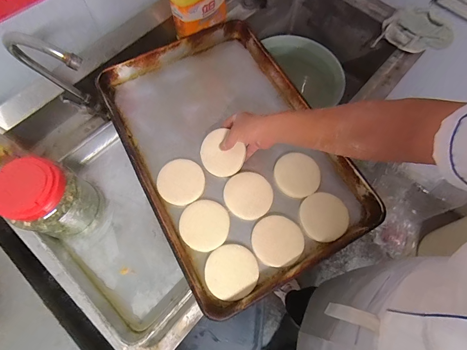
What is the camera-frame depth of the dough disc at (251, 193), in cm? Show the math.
Edges: (223, 196), (273, 196)
Real size parallel to the image plane ≈ 10.6 cm
Apparent size = 273 - 223 = 50 px
Focal length ≈ 280 px
Depth = focal length * real size / apparent size = 280 * 10.6 / 50 = 59.4 cm
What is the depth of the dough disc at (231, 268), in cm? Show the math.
Edges: (232, 243), (232, 300)
Real size parallel to the image plane ≈ 11.1 cm
Apparent size = 300 - 243 = 57 px
Depth = focal length * real size / apparent size = 280 * 11.1 / 57 = 54.5 cm
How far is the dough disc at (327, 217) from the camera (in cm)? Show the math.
Edges: (323, 192), (323, 242)
Real size parallel to the image plane ≈ 10.5 cm
Apparent size = 242 - 192 = 50 px
Depth = focal length * real size / apparent size = 280 * 10.5 / 50 = 58.8 cm
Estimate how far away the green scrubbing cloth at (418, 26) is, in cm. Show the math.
Edges: (382, 22), (453, 40)
Real size parallel to the image plane ≈ 23.1 cm
Apparent size = sqrt((453 - 382)^2 + (40 - 22)^2) = 73 px
Depth = focal length * real size / apparent size = 280 * 23.1 / 73 = 88.6 cm
